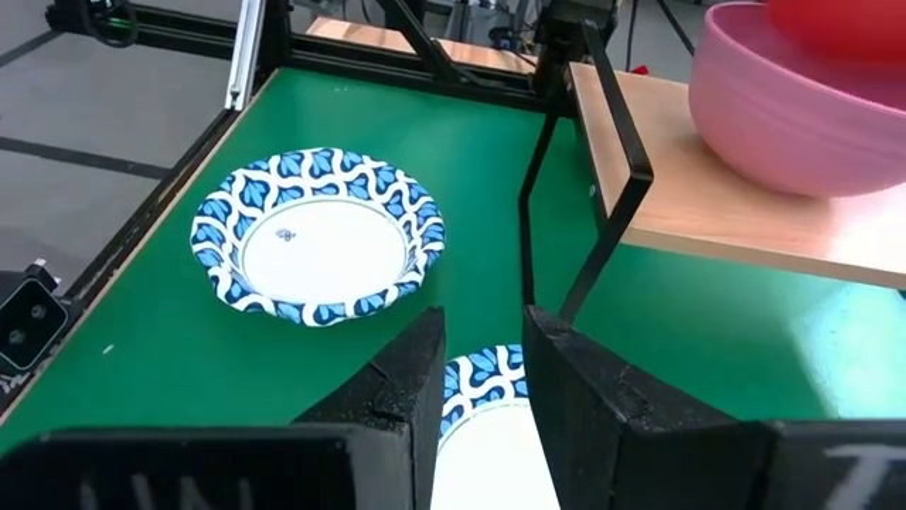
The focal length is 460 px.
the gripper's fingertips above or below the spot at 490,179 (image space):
below
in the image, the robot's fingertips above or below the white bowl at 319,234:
below
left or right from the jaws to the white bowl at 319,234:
left
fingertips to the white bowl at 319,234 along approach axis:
281 millimetres
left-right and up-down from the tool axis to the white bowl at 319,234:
left: 124 millimetres / down: 70 millimetres
